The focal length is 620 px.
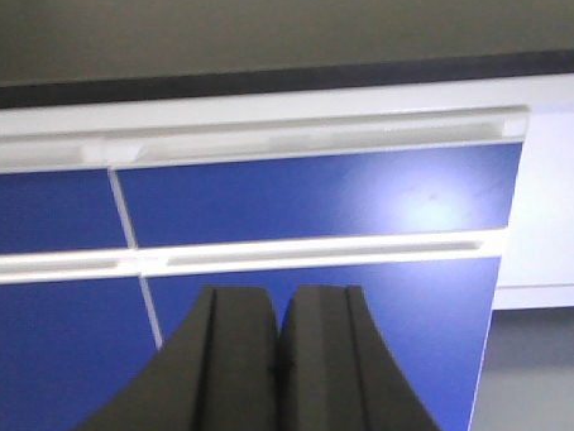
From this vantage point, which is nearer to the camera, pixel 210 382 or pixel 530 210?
pixel 210 382

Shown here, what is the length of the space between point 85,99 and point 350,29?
0.23 meters

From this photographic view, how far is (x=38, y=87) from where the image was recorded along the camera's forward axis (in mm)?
488

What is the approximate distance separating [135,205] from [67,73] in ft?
0.46

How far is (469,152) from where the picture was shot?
546 mm

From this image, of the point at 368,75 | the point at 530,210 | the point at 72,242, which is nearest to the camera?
the point at 368,75

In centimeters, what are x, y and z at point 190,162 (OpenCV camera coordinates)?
(-8.7, -4.8, 55.6)

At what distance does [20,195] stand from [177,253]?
0.15 m

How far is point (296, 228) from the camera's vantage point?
22.76 inches

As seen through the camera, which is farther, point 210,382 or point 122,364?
point 122,364

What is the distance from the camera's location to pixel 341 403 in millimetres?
87

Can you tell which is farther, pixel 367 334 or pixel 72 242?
pixel 72 242

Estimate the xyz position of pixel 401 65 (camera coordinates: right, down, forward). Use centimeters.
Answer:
(9.0, -11.8, 48.3)

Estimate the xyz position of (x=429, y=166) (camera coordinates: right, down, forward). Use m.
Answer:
(0.127, -0.044, 0.558)

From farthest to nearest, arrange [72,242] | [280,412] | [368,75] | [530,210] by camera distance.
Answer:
1. [530,210]
2. [72,242]
3. [368,75]
4. [280,412]

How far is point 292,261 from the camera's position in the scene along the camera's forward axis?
607 millimetres

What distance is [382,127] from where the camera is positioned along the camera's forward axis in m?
0.54

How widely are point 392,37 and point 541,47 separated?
11.5 centimetres

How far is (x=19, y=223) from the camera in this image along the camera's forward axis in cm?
58.4

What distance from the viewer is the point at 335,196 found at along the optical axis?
1.878 ft

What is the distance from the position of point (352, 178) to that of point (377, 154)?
0.03m

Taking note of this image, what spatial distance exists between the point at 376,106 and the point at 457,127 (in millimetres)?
78

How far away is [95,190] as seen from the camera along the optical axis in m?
0.57
